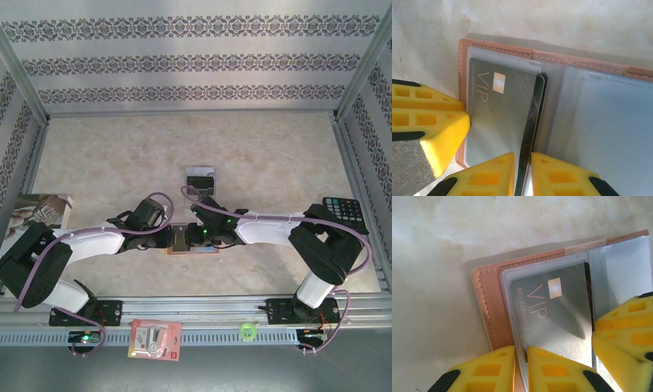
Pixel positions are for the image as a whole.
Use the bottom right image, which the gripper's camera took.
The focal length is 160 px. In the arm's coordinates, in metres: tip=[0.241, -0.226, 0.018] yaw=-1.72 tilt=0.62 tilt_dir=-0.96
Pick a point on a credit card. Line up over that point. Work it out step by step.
Credit card: at (554, 318)
Spot straight below the gripper: (521, 353)
Offset right in the picture ≈ 0.021 m
Offset up in the picture ≈ 0.019 m
Picture right, in the arm's axes = (cos(yaw), sin(yaw)) = (cos(-1.72), sin(-1.72)) = (-0.149, -0.989)
Picture up, in the arm's axes = (-sin(yaw), cos(yaw)) = (0.989, -0.149)
Move = offset right · picture right + offset up · picture up = 0.021 · (-0.149, -0.989) + 0.019 · (0.989, -0.149) = (0.016, -0.024) m
Goal = tip + move = (0.241, -0.226) + (0.016, -0.024) = (0.257, -0.250) m
Length of the move = √(0.016² + (-0.024)²) = 0.029 m
Lined up to begin with (within 0.02 m)? 0.029 ≥ 0.02, so no
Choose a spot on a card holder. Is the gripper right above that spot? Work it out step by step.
Card holder: at (490, 310)
Spot straight below the gripper: (521, 353)
Offset right in the picture ≈ -0.018 m
Offset up in the picture ≈ 0.027 m
Picture right, in the arm's axes = (cos(yaw), sin(yaw)) = (cos(-1.72), sin(-1.72)) = (-0.149, -0.989)
Picture up, in the arm's axes = (-sin(yaw), cos(yaw)) = (0.989, -0.149)
Move = offset right · picture right + offset up · picture up = -0.018 · (-0.149, -0.989) + 0.027 · (0.989, -0.149) = (0.029, 0.014) m
Goal = tip + move = (0.241, -0.226) + (0.029, 0.014) = (0.270, -0.212) m
Length of the move = √(0.029² + 0.014²) = 0.032 m
Lined up (within 0.02 m)? 0.032 ≥ 0.02, so no
